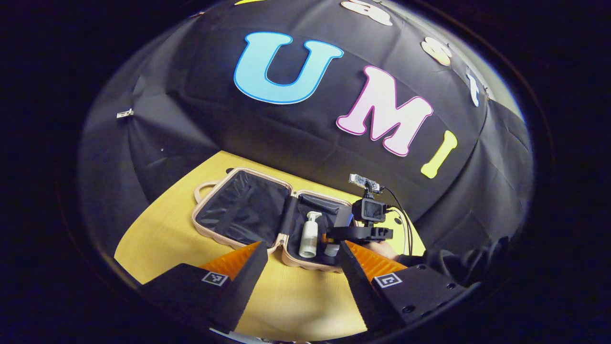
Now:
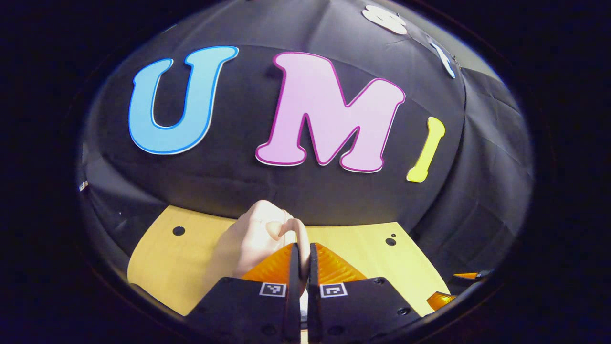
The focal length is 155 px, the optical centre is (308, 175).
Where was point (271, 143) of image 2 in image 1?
[348, 116]
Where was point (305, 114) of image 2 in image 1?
[373, 106]
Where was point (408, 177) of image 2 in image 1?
[422, 170]
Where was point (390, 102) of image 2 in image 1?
[422, 113]
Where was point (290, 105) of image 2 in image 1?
[366, 98]
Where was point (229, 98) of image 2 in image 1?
[330, 80]
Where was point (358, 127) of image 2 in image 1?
[399, 123]
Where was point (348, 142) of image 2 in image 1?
[391, 130]
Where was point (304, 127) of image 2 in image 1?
[370, 113]
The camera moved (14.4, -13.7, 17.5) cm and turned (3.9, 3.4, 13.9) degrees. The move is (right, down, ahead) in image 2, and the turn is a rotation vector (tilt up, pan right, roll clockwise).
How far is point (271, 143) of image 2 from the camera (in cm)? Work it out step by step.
Match in image 1: (348, 116)
Lens distortion: too large to triangulate
Estimated depth ≈ 35.7 cm
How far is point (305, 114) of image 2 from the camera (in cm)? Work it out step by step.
Match in image 1: (373, 106)
Lens distortion: too large to triangulate
Estimated depth ≈ 33.8 cm
